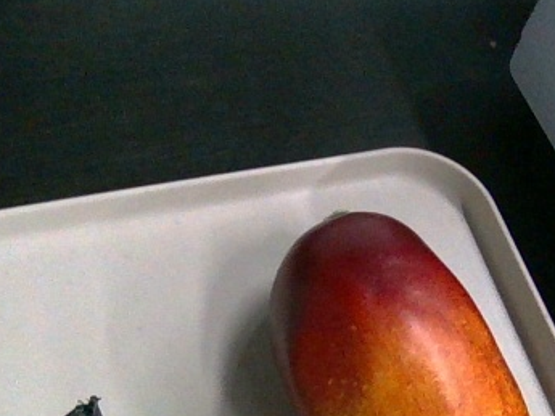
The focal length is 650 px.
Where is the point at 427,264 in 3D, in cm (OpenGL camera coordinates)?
(4.1, -1.5, -17.3)

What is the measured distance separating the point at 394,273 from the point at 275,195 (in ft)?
0.297

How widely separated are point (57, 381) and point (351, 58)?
189 mm

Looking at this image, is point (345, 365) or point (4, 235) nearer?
point (345, 365)

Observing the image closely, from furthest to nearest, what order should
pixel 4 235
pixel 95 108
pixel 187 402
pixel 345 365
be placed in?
pixel 95 108, pixel 4 235, pixel 187 402, pixel 345 365

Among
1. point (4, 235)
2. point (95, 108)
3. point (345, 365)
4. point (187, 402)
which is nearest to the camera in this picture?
point (345, 365)

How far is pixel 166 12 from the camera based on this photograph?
12.49 inches

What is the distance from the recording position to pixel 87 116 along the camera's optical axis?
27.6 centimetres

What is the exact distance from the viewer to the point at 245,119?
278mm

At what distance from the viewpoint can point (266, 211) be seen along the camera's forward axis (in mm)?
247

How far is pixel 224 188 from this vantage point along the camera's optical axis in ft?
0.803

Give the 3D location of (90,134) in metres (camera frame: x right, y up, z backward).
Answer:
(-0.076, 0.030, -0.270)

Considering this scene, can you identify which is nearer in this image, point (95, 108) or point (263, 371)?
point (263, 371)

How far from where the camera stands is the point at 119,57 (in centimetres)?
29.8

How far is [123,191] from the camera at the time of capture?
239mm

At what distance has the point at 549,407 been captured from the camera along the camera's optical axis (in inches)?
8.08

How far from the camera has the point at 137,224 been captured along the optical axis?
242 millimetres

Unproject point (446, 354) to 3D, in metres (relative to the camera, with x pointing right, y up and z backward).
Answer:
(0.041, -0.036, -0.154)

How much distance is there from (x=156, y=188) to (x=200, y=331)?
0.184 feet

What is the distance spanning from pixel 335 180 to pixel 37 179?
11.5cm

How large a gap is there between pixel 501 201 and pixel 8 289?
187mm

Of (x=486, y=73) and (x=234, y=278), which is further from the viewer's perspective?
(x=486, y=73)

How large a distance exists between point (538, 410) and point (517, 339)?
0.083 ft
